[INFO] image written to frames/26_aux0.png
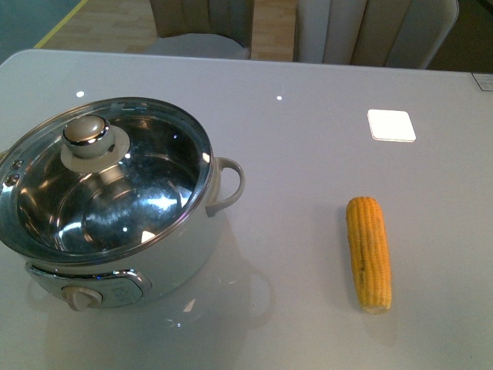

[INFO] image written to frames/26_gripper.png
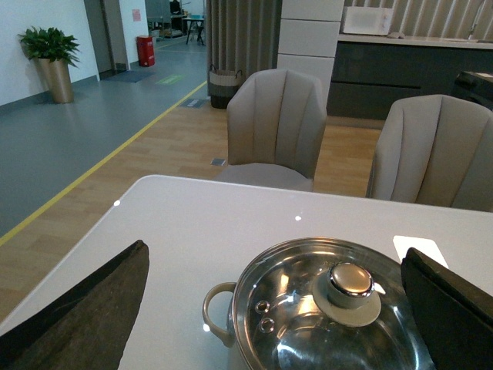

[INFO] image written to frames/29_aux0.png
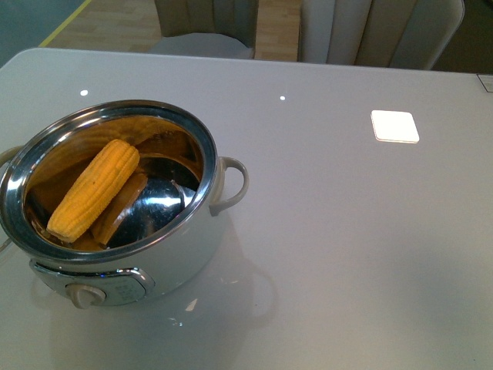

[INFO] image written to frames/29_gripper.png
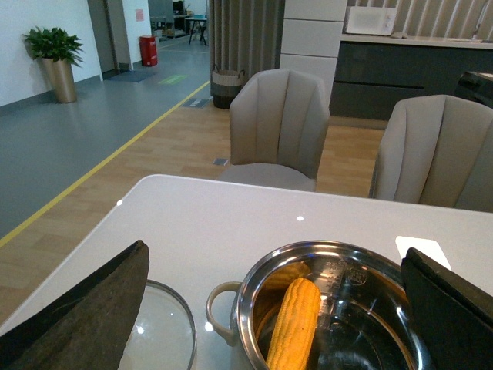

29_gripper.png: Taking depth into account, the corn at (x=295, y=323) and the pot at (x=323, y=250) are 4.4 inches apart.
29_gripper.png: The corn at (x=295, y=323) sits 14.0 inches from the camera.
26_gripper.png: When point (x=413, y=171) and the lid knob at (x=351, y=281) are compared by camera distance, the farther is point (x=413, y=171).
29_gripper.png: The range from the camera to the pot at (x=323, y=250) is 16.7 inches.
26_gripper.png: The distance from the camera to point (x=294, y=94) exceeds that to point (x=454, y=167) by 13.0 inches.
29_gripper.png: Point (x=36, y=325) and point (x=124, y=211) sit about 28.2 inches from each other.
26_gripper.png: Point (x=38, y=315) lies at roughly 2.6 inches from the camera.
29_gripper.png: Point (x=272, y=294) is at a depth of 16.2 inches.
